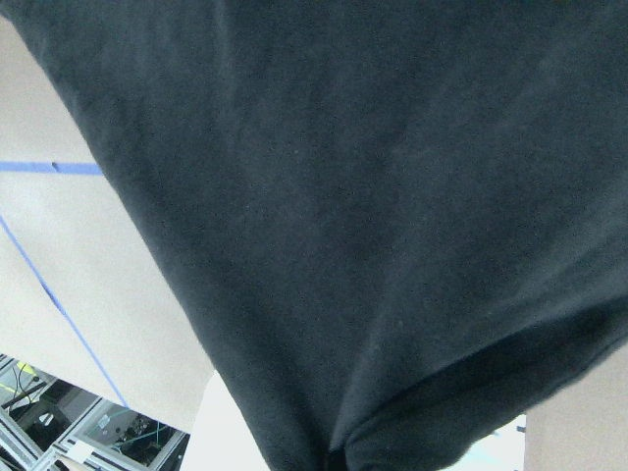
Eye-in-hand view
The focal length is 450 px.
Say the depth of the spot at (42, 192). 0.416 meters.
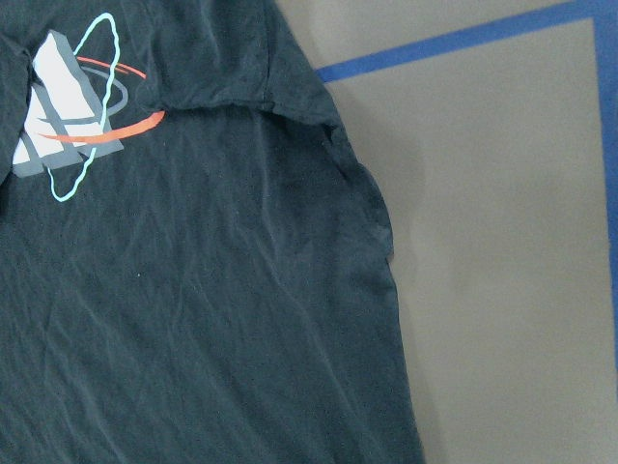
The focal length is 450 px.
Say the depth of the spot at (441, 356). 0.257 meters.
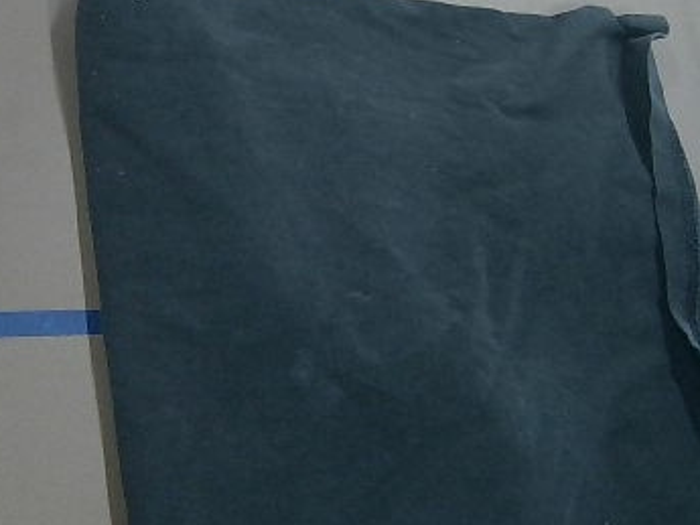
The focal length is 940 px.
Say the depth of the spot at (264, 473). 0.377 meters.
